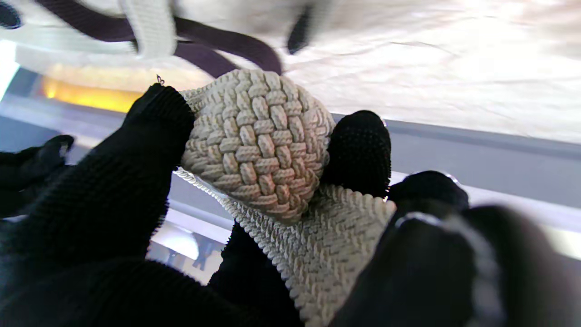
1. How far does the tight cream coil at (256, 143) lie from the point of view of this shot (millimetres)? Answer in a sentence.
From where the picture was taken, the tight cream coil at (256, 143) is about 83 mm away.
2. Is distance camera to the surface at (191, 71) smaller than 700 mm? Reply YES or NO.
YES
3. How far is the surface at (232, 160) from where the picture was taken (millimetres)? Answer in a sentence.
The estimated depth of the surface at (232, 160) from the camera is 80 mm.
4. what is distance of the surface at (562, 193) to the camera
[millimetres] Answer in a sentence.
The estimated depth of the surface at (562, 193) from the camera is 311 mm.
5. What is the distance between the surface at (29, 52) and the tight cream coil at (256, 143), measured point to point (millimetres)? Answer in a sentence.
From the surface at (29, 52) to the tight cream coil at (256, 143) it is 724 mm.
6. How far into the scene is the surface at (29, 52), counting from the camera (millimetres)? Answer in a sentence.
The surface at (29, 52) lies at roughly 513 mm from the camera.
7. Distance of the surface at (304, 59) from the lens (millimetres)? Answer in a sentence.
The z-distance from the camera to the surface at (304, 59) is 286 mm.
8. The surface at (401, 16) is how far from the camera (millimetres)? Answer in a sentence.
The estimated depth of the surface at (401, 16) from the camera is 186 mm.
